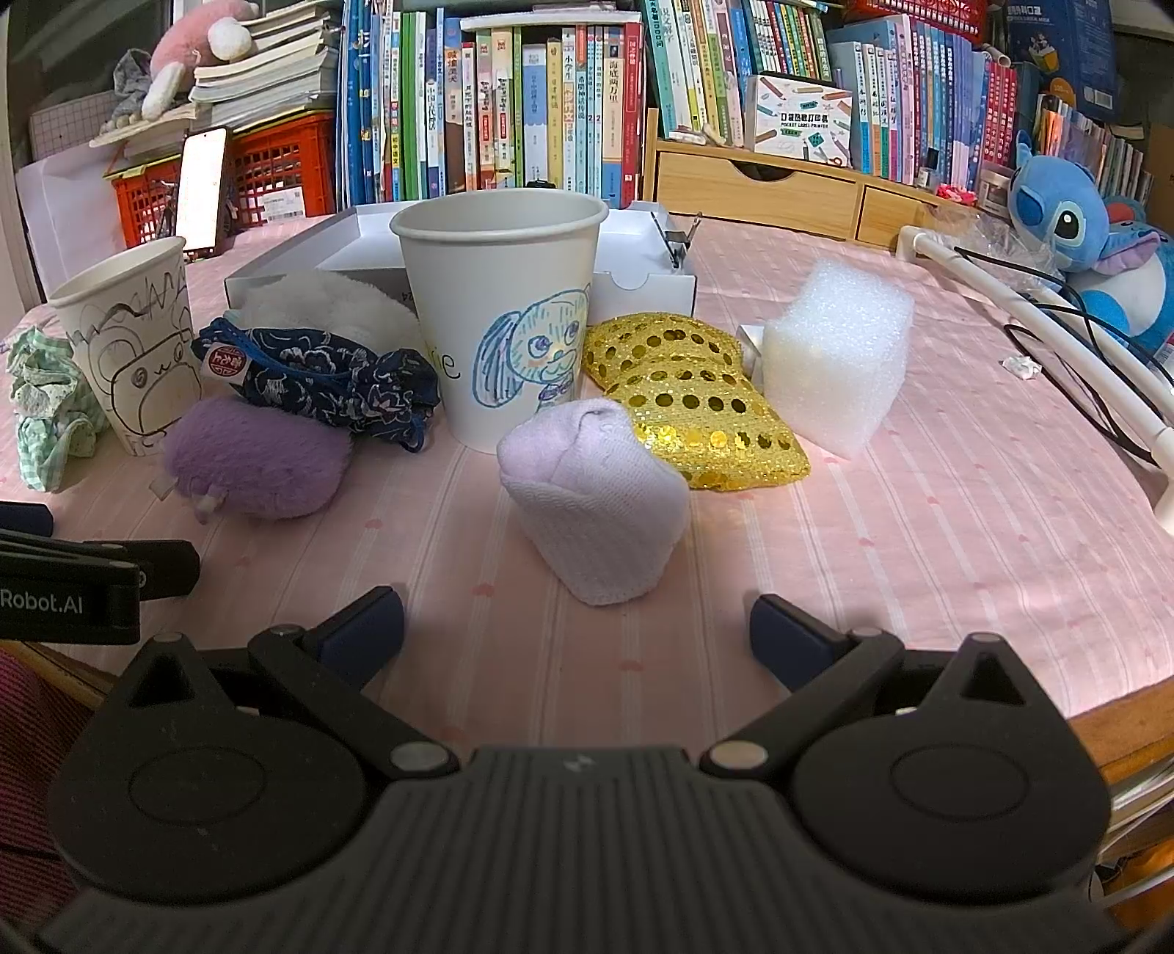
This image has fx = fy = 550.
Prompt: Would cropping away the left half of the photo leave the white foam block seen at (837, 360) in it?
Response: yes

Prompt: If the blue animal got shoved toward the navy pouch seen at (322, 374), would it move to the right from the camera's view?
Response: no

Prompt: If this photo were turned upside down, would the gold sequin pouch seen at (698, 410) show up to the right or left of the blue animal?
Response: left

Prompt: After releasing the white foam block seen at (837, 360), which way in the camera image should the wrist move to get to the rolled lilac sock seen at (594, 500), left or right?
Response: left

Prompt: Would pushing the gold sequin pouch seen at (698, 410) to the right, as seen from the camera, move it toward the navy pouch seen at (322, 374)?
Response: no

